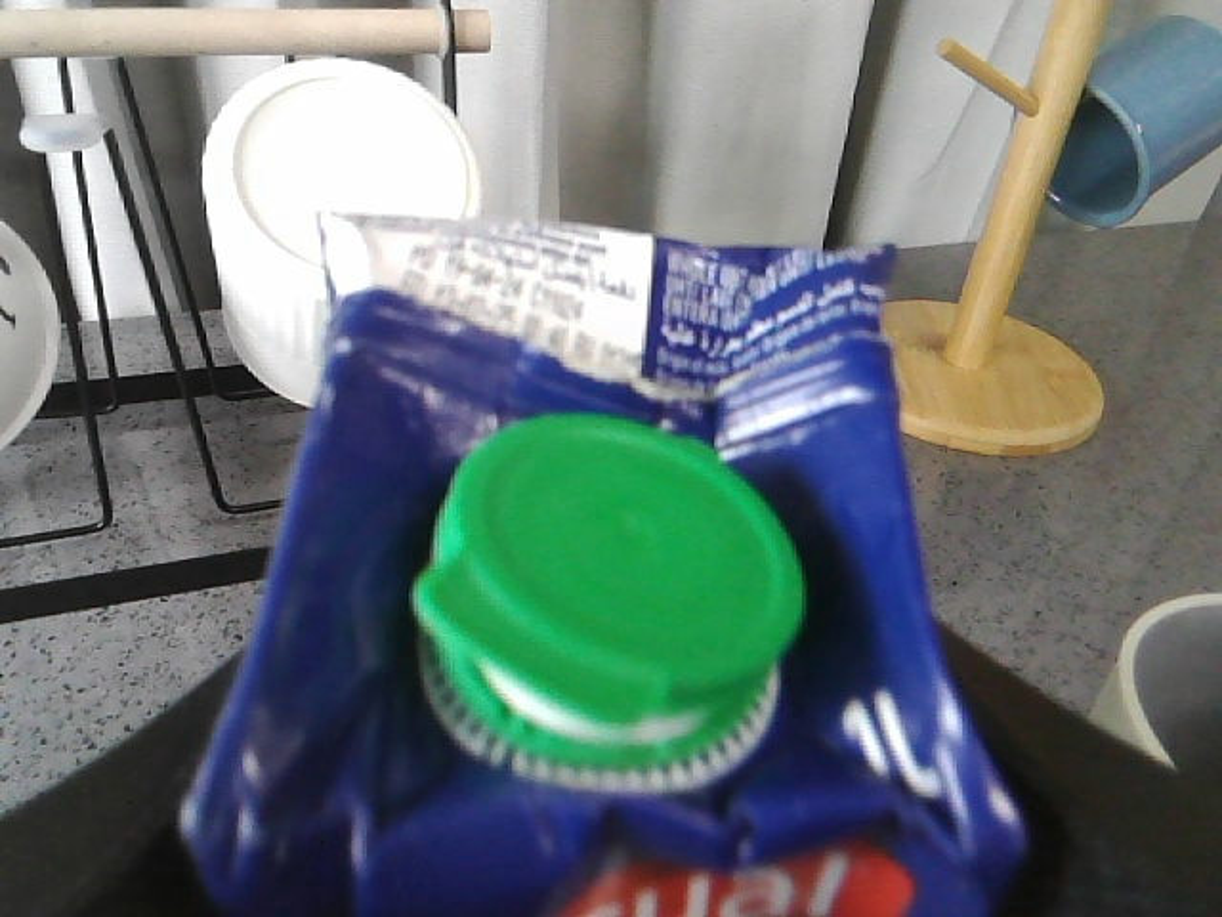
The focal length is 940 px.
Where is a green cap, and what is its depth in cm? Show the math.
Position in the image: (608, 593)
Opposite edges: (435, 534), (779, 655)
Size in the image = sqrt((779 - 435)**2 + (655 - 534)**2) = 365 px
Real size ~ 2.8 cm
Depth = focal length * real size / size in the image = 940 * 2.8 / 365 = 7.2 cm
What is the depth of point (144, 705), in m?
0.29
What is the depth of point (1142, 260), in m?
0.60
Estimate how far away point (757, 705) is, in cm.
7.4
